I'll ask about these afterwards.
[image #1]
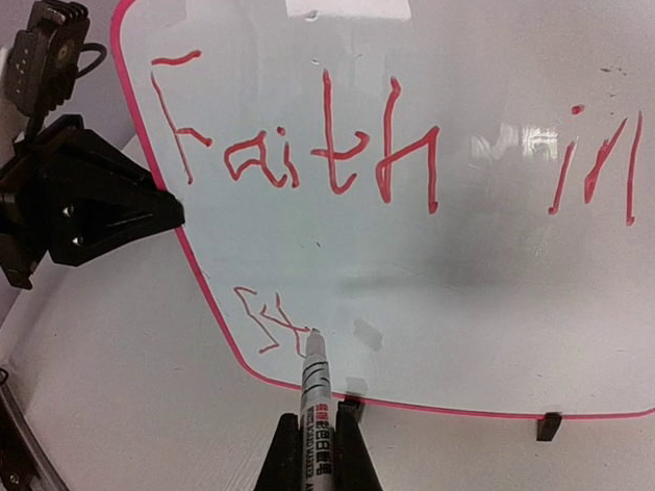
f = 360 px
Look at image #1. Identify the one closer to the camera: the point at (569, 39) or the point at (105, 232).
the point at (569, 39)

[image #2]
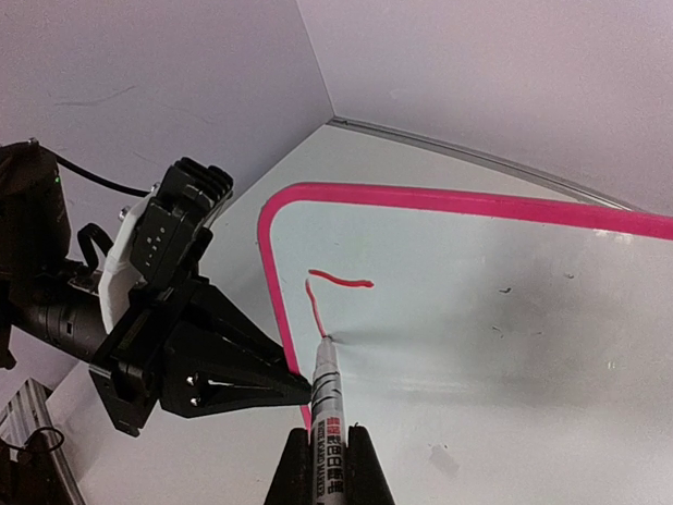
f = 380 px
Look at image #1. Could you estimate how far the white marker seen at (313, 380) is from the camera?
4.6 in

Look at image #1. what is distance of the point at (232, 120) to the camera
5.5 in

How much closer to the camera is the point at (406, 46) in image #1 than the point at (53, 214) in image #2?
2.3 in

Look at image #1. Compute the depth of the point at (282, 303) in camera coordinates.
8.0 in

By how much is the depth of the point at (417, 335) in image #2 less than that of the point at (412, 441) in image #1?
4.1 in

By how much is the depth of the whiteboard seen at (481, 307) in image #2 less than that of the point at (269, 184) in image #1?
1.2 in

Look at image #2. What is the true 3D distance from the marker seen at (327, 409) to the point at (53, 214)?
6.8 in

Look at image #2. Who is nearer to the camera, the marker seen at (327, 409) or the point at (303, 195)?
the marker seen at (327, 409)

